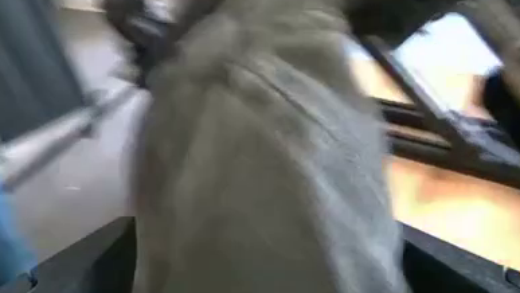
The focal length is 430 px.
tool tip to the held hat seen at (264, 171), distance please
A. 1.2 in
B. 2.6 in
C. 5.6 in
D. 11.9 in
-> A.
